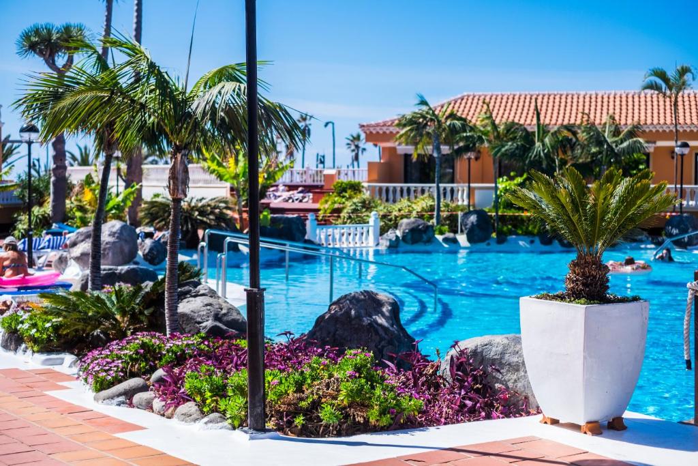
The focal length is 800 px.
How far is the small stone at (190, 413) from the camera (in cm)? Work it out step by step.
Edges: (173, 415), (204, 415)
Real span ~ 29.0 cm
Span in the image = 204 - 173 = 31 px
Distance from the camera = focal length * real span / span in the image = 800 * 29.0 / 31 = 748.4 cm
